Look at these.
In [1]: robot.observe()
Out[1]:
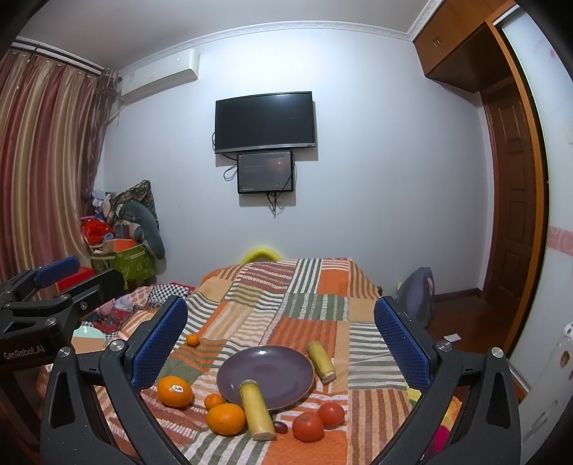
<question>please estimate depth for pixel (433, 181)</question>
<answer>142.2 cm</answer>
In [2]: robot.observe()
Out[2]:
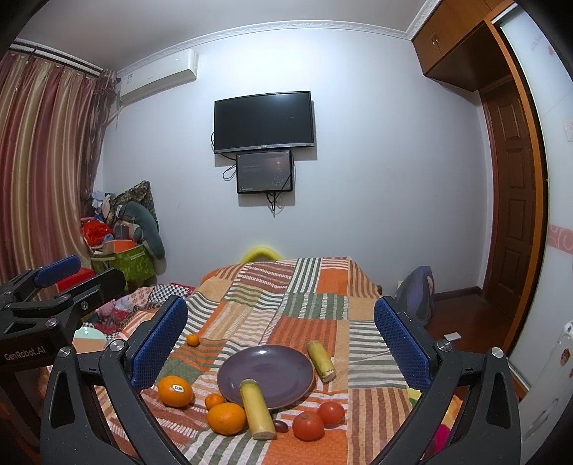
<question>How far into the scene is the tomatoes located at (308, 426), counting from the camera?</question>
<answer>23.4 cm</answer>
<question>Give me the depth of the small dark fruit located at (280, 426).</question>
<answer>25.2 cm</answer>
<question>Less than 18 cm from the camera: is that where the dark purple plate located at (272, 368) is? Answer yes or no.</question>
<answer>no</answer>
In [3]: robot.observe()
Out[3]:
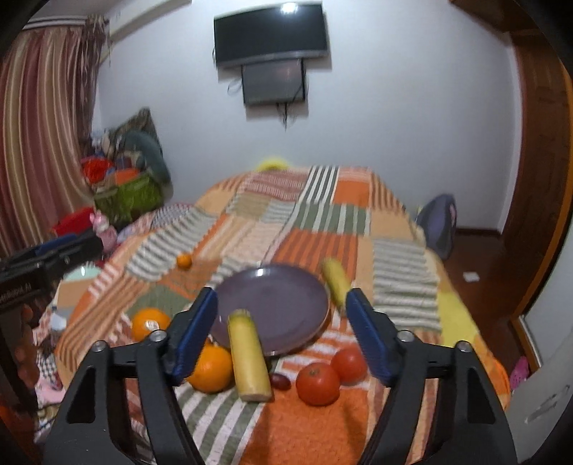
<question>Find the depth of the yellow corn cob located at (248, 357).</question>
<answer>21.6 cm</answer>
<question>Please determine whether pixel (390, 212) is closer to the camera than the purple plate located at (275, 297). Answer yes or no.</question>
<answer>no</answer>
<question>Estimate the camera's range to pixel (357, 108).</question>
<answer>118.8 cm</answer>
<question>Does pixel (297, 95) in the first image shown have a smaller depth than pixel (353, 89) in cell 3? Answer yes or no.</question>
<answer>no</answer>
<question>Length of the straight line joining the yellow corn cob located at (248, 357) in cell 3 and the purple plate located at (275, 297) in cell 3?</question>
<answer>14.9 cm</answer>
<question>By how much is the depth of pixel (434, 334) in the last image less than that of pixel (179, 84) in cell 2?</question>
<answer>121.8 cm</answer>
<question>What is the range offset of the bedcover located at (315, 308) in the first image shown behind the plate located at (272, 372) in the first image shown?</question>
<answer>27.3 cm</answer>
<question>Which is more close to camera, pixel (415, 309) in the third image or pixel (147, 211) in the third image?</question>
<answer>pixel (415, 309) in the third image</answer>
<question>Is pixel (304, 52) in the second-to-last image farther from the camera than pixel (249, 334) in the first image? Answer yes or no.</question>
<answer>yes</answer>
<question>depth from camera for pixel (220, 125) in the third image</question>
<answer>138.6 cm</answer>
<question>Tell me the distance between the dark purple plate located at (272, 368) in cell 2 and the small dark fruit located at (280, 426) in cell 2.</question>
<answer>16.3 cm</answer>
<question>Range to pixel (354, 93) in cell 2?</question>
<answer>136.8 cm</answer>
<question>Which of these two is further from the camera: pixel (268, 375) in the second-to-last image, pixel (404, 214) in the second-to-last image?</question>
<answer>pixel (404, 214) in the second-to-last image</answer>
